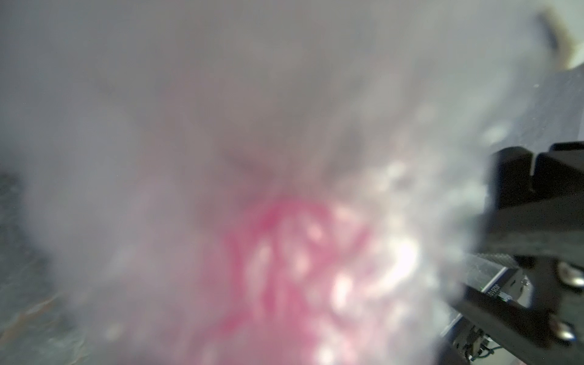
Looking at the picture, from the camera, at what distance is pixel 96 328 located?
0.330 ft

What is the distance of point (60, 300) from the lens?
92 millimetres

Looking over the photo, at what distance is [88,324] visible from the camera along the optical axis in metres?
0.10

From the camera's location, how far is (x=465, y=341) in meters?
0.27

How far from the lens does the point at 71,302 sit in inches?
3.71
